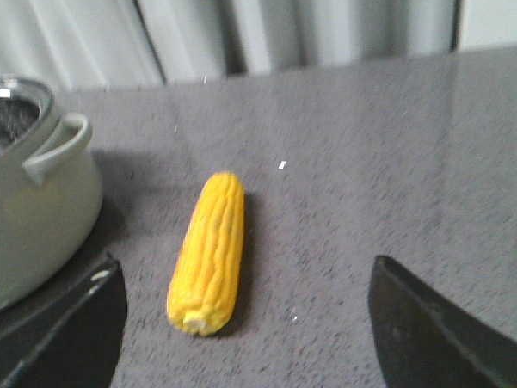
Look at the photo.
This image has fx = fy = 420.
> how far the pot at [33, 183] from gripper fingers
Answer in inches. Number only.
10.9
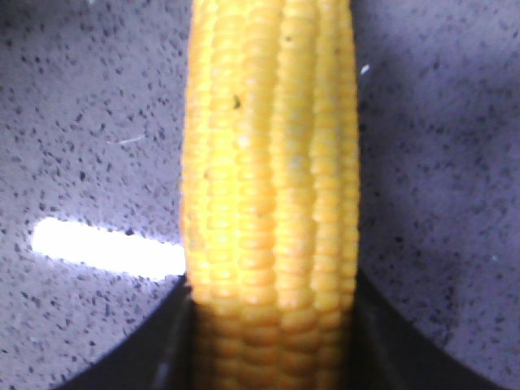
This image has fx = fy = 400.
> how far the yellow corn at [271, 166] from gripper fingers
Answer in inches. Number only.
1.9
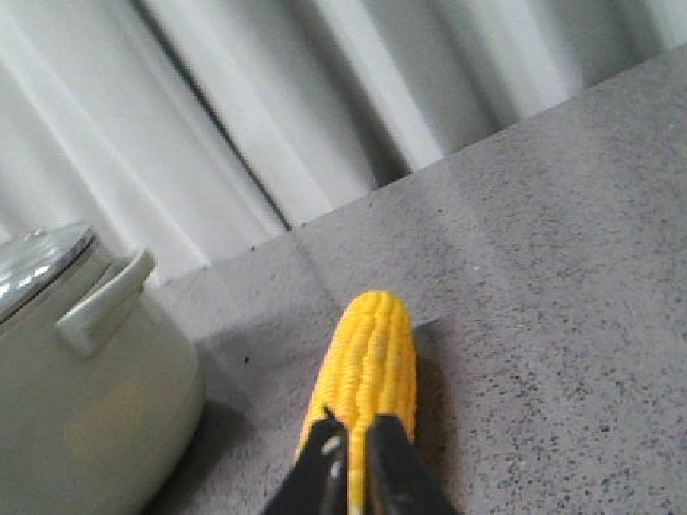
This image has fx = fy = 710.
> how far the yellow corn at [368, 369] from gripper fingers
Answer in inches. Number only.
8.0
